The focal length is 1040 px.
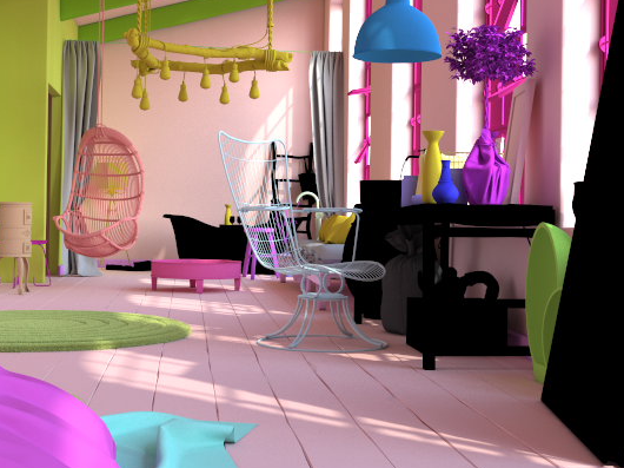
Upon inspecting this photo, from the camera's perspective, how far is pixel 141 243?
14.1 m

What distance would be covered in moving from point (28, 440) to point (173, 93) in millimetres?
12227

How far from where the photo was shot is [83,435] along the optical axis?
2.42 m

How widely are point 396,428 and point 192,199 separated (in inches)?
422

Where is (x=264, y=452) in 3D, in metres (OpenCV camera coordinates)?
(-0.15, 0.69, 3.31)

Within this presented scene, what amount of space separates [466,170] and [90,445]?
339cm

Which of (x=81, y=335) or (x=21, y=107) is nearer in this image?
(x=81, y=335)

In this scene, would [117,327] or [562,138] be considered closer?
[562,138]

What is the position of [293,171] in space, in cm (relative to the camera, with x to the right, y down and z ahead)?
(-25, -86, 1436)

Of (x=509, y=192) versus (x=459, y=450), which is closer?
(x=459, y=450)

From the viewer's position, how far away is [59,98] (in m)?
12.1

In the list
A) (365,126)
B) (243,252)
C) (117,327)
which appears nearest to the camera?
(117,327)

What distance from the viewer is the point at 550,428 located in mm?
3785

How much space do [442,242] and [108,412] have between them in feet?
12.6

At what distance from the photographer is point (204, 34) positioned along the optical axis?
14.2m

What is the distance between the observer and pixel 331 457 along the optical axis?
325cm

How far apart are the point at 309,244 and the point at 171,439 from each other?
647cm

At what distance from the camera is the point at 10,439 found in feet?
6.78

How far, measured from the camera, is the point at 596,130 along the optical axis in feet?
14.0

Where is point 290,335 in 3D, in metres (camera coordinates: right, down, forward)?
(-0.14, 0.62, 6.43)

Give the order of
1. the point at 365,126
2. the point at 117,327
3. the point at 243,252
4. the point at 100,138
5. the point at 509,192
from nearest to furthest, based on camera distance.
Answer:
the point at 509,192, the point at 117,327, the point at 100,138, the point at 365,126, the point at 243,252

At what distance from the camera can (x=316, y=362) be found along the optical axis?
534cm

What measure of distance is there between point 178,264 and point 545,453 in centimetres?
667
